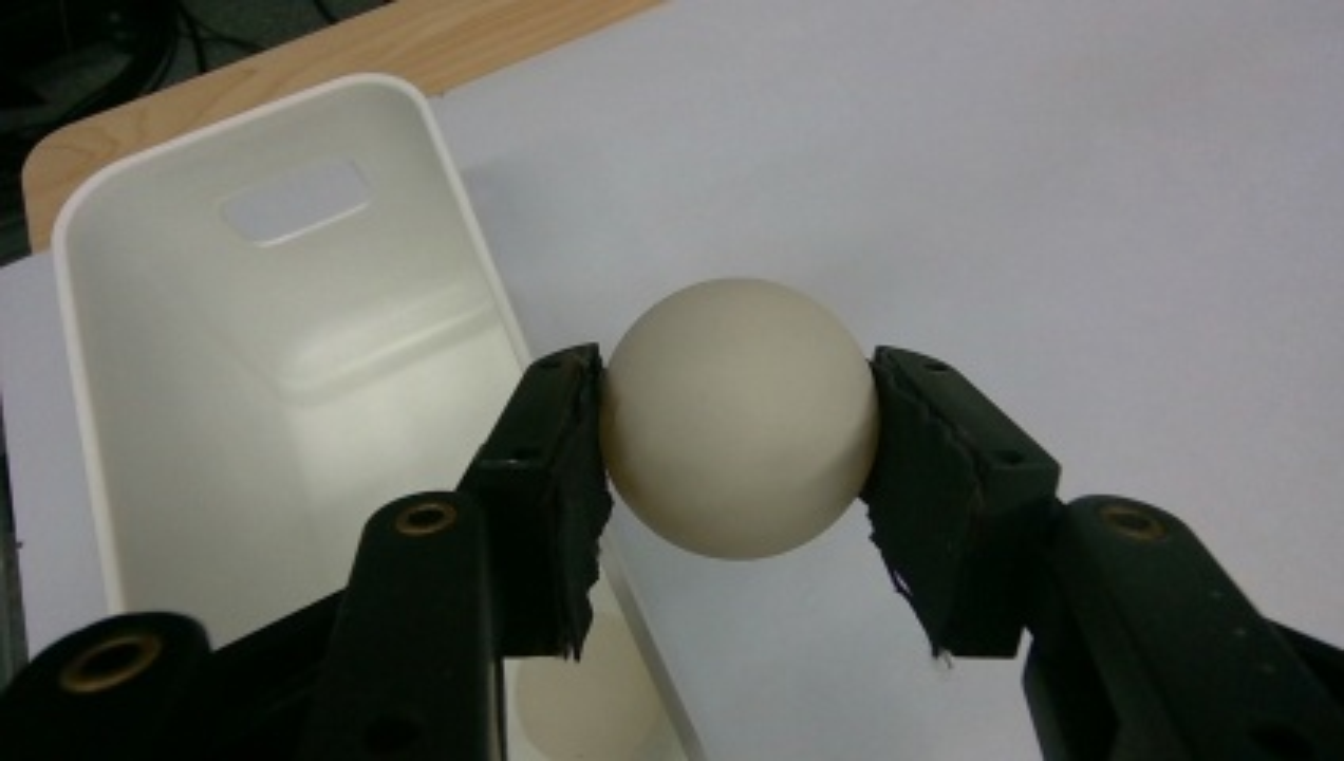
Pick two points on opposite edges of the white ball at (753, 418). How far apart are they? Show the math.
Physical size ≈ 3.8 cm
Opposite edges: (603, 418), (876, 418)
Size in pixels = 876 − 603 = 273 px
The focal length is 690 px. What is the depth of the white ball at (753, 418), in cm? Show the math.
Depth = focal length × physical size / size in pixels = 690 × 3.8 / 273 = 9.6 cm
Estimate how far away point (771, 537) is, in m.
0.092
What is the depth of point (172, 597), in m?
0.149
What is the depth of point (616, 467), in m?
0.097
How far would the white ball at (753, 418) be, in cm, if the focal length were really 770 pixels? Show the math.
Depth = focal length × physical size / size in pixels = 770 × 3.8 / 273 = 10.7 cm
